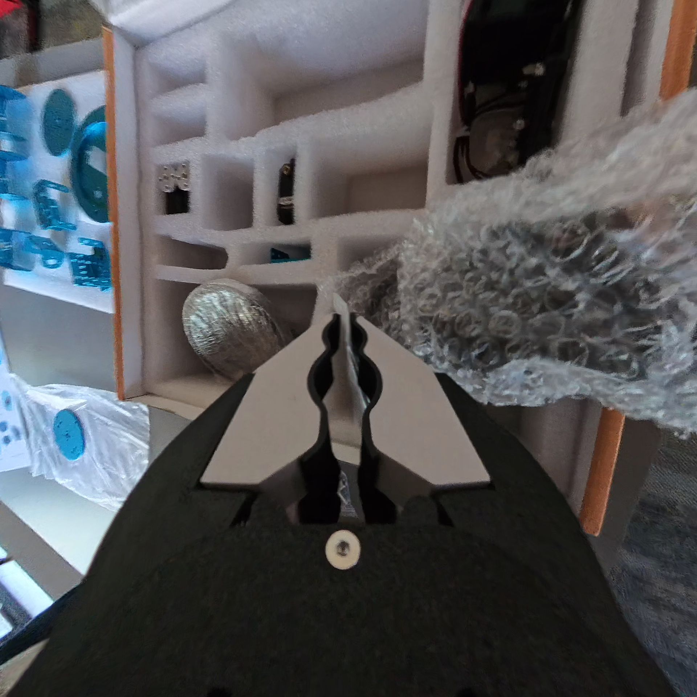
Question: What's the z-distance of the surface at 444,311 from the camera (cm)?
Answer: 10.5 centimetres

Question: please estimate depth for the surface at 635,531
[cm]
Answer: 79.2 centimetres

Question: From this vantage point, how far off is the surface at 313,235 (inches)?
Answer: 7.3 inches

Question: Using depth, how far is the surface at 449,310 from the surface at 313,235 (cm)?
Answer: 11.6 centimetres

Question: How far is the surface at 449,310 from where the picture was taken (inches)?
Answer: 4.1 inches

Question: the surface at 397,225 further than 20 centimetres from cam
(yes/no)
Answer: no

